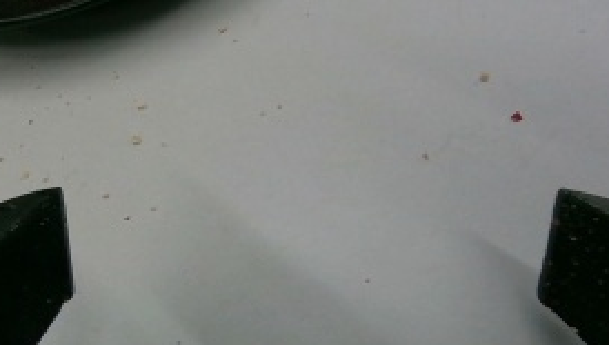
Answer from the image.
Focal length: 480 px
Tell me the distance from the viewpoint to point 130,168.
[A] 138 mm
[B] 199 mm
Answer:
A
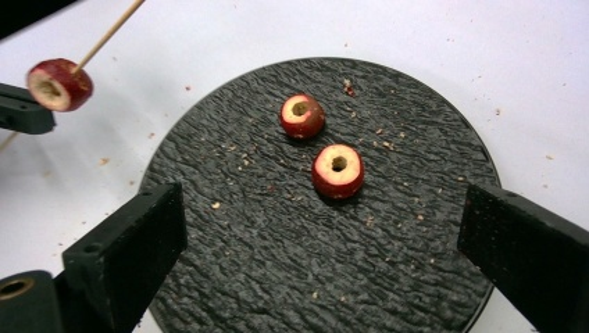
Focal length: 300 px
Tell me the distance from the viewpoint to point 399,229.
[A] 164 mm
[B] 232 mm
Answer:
A
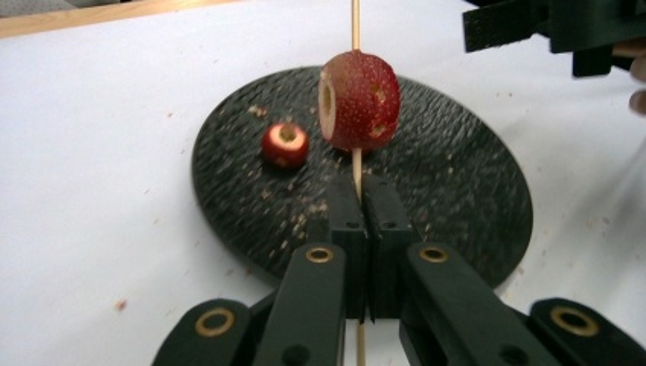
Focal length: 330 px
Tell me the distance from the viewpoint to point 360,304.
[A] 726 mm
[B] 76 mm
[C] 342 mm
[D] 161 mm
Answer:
B
